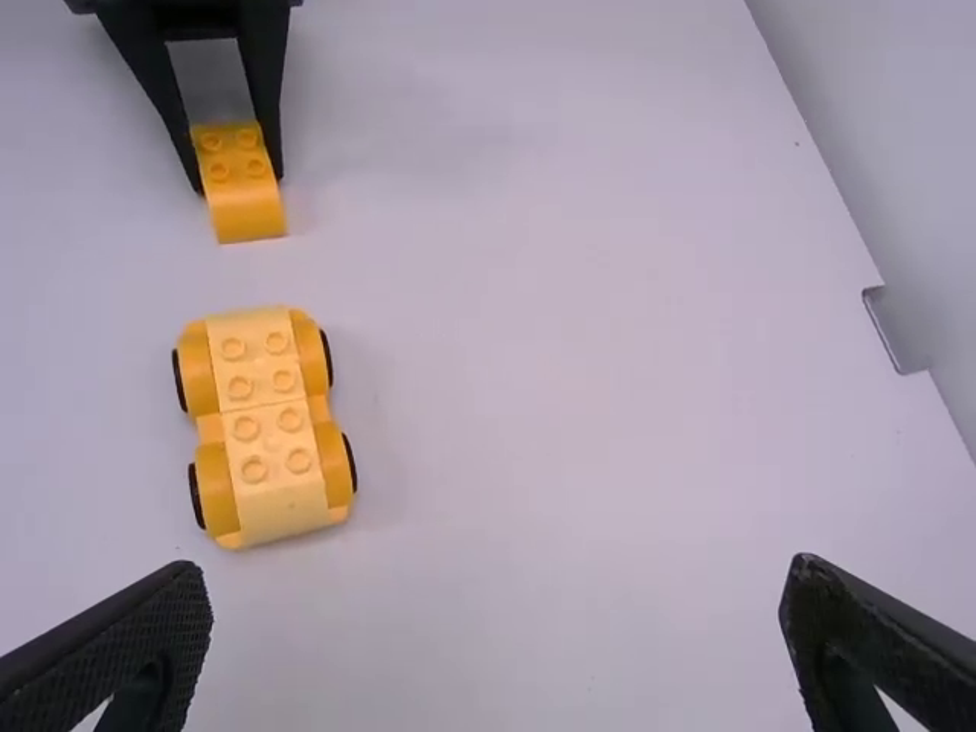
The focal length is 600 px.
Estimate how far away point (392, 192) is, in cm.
32.2
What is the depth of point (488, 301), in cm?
31.8
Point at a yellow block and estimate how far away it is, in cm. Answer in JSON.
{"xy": [241, 191], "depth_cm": 27.2}
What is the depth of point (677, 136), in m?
0.411
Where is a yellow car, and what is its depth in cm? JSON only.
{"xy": [272, 471], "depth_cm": 22.1}
